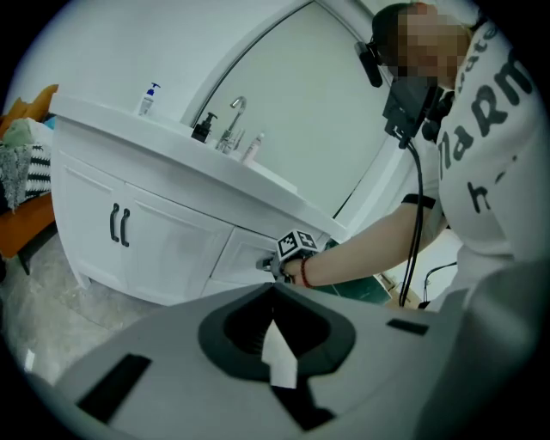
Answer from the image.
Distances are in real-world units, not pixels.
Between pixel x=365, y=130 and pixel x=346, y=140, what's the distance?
12.0 inches

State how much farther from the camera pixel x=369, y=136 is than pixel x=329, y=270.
31.8 inches

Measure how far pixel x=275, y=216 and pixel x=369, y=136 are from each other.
59.1 inches

